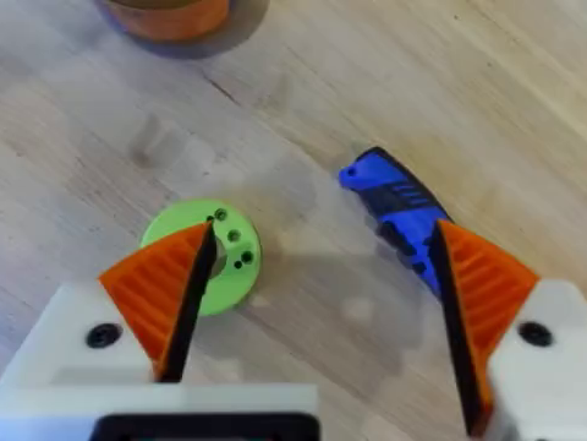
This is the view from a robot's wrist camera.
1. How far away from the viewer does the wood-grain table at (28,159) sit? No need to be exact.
Roughly 35cm
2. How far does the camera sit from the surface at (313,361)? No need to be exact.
Roughly 36cm
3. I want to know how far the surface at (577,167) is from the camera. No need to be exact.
Roughly 41cm
